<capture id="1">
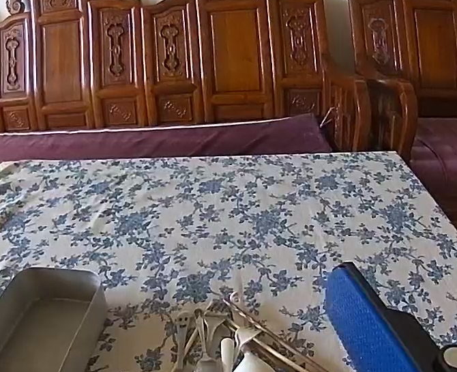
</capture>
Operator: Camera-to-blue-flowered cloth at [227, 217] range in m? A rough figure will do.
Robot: Roughly 0.7 metres.
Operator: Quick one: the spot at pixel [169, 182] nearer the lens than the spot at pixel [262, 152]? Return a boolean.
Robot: True
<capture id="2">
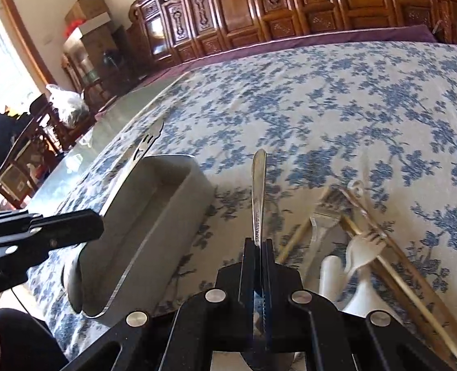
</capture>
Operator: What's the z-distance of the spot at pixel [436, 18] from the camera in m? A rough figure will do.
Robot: Roughly 0.6 metres from the viewpoint.
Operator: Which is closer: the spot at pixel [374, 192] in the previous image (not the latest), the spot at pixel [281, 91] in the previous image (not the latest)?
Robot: It looks like the spot at pixel [374, 192] in the previous image (not the latest) is nearer.
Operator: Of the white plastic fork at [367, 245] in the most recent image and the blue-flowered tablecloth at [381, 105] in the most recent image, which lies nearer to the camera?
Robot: Should be the white plastic fork.
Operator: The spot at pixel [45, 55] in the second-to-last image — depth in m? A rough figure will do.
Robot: Roughly 1.6 metres.
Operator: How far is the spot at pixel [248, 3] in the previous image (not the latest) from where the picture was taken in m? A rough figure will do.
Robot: Maybe 1.5 metres.
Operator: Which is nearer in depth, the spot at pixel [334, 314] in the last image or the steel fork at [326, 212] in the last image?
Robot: The spot at pixel [334, 314] in the last image sits closer.
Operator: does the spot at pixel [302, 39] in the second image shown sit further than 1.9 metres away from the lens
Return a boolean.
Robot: False
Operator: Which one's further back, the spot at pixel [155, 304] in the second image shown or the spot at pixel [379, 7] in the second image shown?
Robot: The spot at pixel [379, 7] in the second image shown is the more distant one.
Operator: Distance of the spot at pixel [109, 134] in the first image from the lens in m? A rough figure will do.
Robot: 1.5 metres or so.
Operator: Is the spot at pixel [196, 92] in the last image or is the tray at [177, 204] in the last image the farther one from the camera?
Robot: The spot at pixel [196, 92] in the last image is deeper.
